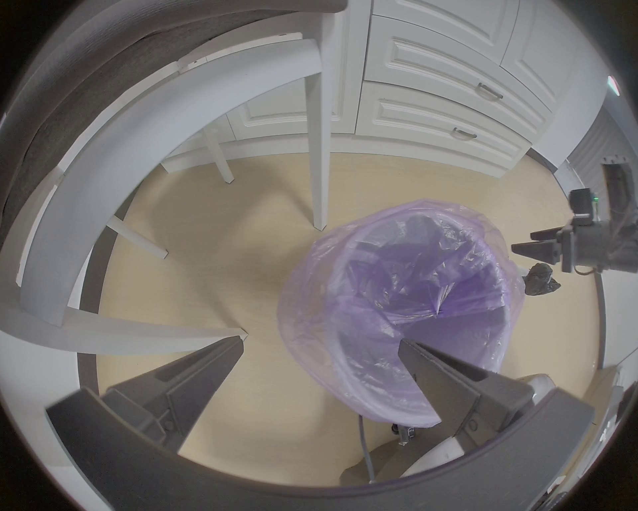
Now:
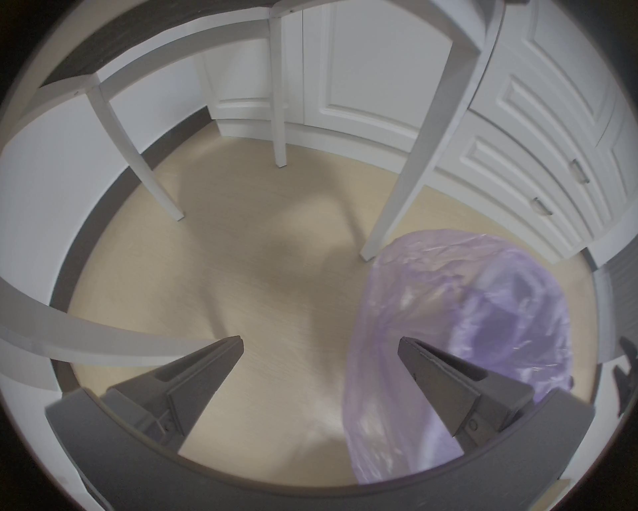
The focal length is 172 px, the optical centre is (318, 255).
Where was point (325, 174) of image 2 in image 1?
[267, 175]
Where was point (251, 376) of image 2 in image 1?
[267, 346]
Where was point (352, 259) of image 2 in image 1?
[311, 233]
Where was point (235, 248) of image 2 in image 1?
[219, 259]
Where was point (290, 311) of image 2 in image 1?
[277, 287]
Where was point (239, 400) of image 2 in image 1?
[266, 369]
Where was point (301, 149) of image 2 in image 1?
[241, 161]
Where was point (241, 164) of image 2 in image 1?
[197, 192]
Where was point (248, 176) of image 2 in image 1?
[206, 199]
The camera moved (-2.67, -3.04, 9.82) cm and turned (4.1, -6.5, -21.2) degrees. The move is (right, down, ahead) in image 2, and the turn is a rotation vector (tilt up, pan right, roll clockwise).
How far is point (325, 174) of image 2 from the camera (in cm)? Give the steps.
In image 1: (267, 175)
Lens distortion: too large to triangulate
Estimated depth ≈ 46.6 cm
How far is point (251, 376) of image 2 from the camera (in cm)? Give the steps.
In image 1: (267, 346)
Lens distortion: too large to triangulate
Estimated depth ≈ 24.8 cm
